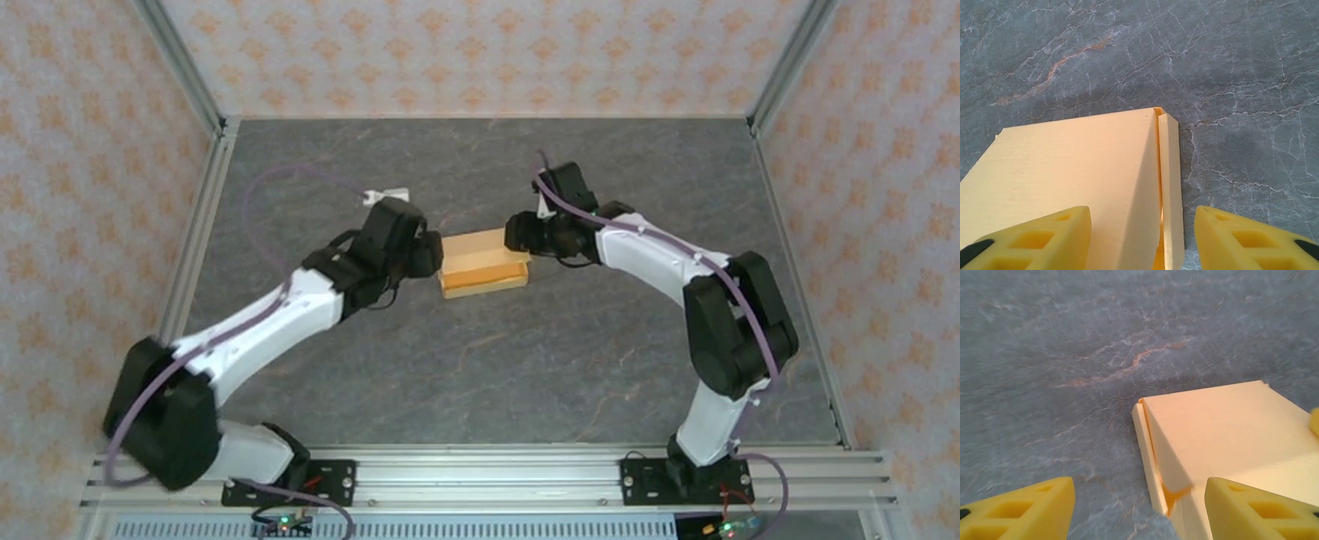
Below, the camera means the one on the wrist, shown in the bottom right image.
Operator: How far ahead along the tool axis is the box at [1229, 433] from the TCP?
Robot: 8.4 centimetres.
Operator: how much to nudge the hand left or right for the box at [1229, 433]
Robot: Right: 7.3 centimetres.
